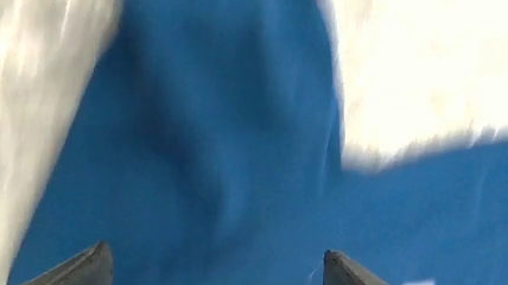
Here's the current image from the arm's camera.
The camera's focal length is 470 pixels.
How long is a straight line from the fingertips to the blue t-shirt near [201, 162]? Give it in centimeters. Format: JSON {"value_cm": 11.3}
